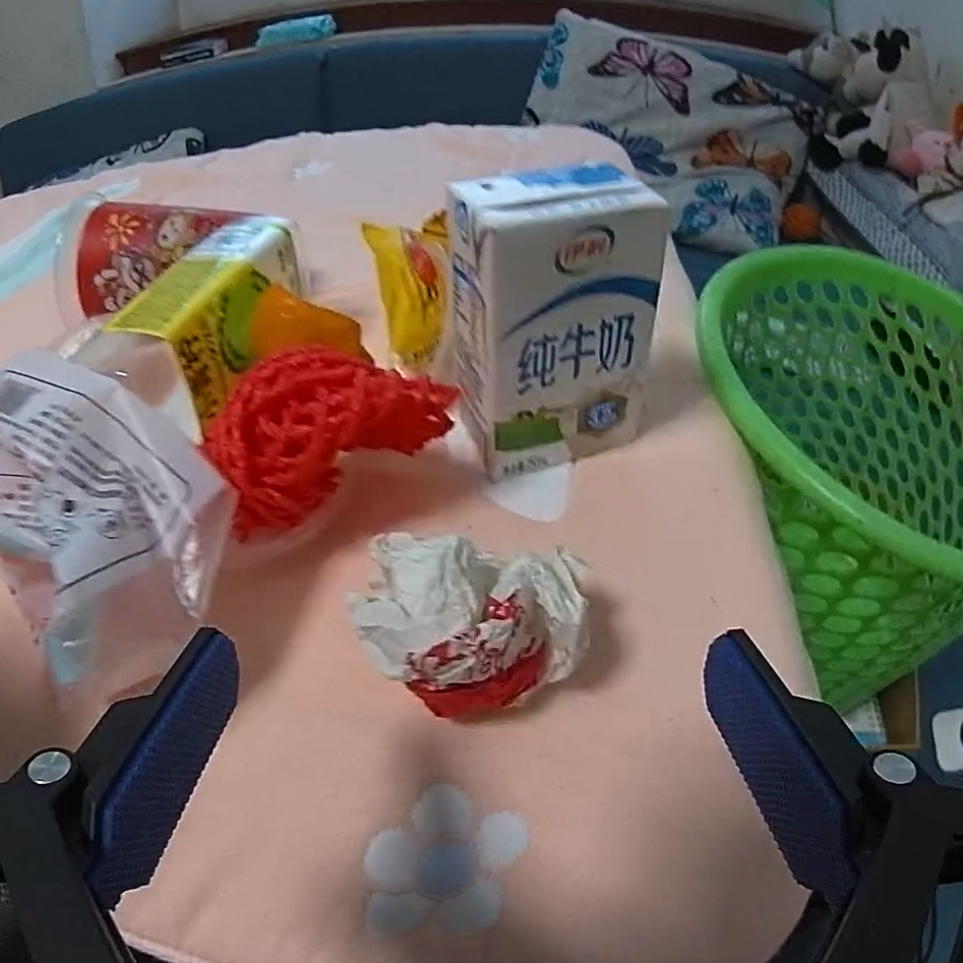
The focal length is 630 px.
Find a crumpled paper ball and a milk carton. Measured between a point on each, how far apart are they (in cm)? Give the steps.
Crumpled paper ball: pixel (471, 621), depth ≈ 15.0 cm
Milk carton: pixel (558, 320), depth ≈ 19.7 cm
Difference across the image ≈ 8.9 cm
Depth difference = 19.7 - 15.0 = 4.7 cm
Distance = √(difference across the image² + depth difference²) = √(8.9² + 4.7²) = 10.1 cm
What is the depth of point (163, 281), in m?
0.23
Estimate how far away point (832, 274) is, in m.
0.36
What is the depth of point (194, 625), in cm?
15.8
